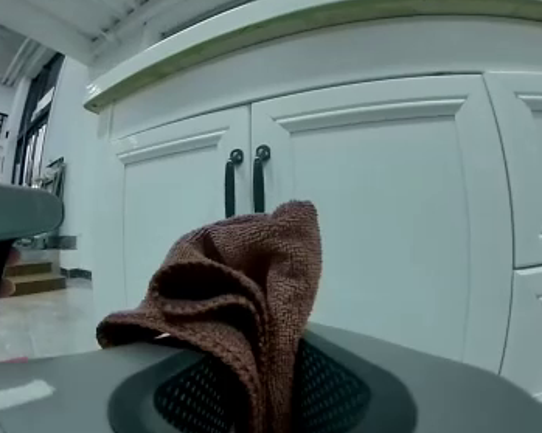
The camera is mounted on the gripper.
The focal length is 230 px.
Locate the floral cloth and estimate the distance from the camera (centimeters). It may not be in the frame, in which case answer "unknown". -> unknown
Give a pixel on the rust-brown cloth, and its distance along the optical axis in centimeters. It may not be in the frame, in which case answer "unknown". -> (238, 298), 7.8cm
